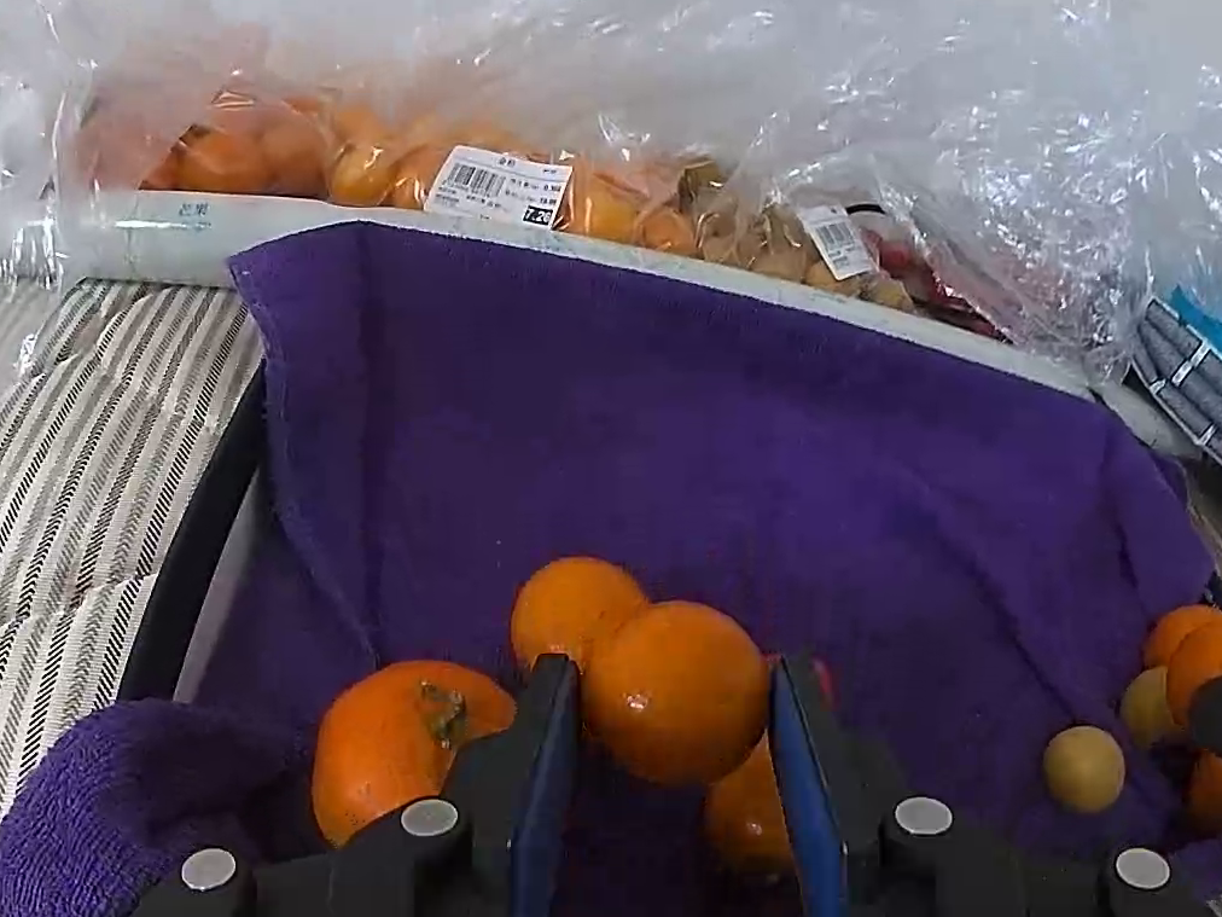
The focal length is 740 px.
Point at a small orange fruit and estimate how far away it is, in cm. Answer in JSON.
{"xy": [580, 599], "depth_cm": 14.6}
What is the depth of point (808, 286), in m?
0.292
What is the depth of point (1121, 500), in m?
0.274
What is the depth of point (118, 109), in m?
0.189
